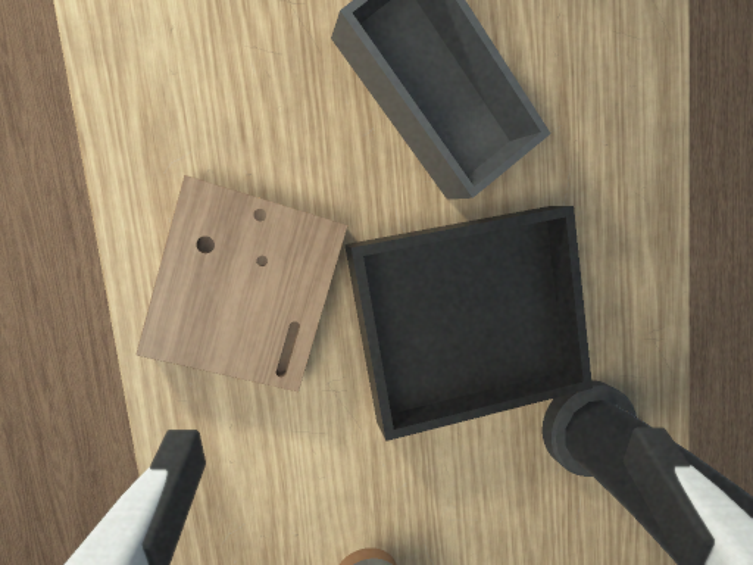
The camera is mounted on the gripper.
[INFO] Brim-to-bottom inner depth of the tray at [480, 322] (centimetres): 3.1
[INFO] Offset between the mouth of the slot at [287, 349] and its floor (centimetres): 1.3
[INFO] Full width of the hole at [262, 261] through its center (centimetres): 0.8
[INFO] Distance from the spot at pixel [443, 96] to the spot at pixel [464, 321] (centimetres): 19.2
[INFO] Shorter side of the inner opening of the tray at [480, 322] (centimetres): 14.5
